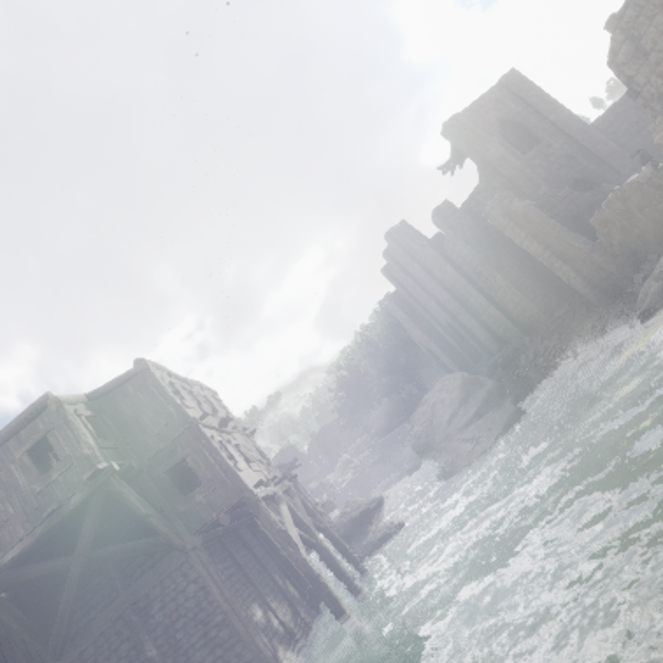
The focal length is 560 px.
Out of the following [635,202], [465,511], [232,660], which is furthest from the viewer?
[635,202]

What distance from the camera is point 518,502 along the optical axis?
54.4ft

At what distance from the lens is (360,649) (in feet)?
47.5

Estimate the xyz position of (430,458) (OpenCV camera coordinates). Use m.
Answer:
(5.77, 7.58, 36.39)

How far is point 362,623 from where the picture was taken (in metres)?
17.2

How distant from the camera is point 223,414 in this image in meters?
24.1

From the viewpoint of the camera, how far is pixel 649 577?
8.40 metres

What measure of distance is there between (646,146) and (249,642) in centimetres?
3450

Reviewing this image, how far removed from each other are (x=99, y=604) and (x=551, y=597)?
12.7m

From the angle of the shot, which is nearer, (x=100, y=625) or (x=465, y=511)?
(x=100, y=625)

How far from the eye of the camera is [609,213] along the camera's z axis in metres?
23.7

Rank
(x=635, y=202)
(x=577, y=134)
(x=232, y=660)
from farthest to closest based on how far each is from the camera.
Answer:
(x=577, y=134) → (x=635, y=202) → (x=232, y=660)

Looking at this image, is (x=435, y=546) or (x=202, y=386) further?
(x=202, y=386)

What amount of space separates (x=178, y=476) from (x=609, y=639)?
1703cm

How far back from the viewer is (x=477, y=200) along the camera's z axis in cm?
3500

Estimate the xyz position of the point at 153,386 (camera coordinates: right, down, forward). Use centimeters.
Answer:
(-592, 177, 1807)

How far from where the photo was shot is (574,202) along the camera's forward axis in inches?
1174

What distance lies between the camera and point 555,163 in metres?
35.2

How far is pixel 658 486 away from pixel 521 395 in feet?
71.1

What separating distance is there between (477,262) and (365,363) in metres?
39.9

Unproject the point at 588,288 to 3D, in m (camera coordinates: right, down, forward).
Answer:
(12.04, -2.23, 28.62)

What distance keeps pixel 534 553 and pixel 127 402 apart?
485 inches

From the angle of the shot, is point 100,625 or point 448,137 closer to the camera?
point 100,625
